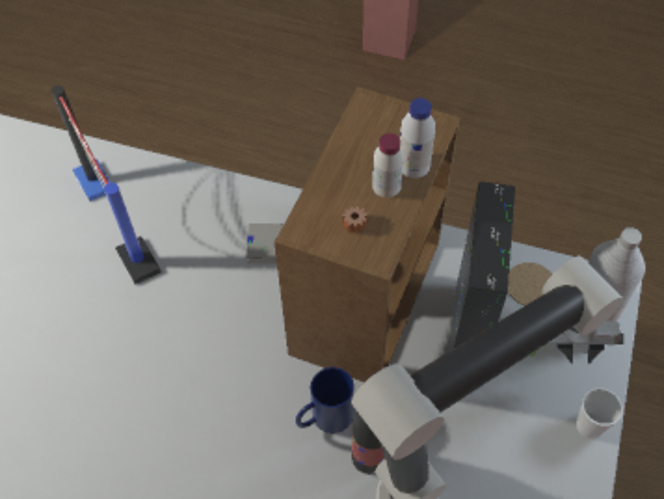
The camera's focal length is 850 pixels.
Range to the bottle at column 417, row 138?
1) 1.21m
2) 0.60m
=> 1)
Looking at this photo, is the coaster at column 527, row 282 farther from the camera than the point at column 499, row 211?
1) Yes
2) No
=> 1)
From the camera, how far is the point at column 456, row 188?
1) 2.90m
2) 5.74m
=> 1)
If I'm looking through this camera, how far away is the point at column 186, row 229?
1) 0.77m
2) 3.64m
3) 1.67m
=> 3)
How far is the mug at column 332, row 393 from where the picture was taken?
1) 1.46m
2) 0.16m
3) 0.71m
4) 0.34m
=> 1)
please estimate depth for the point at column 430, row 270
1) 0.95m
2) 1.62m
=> 2)
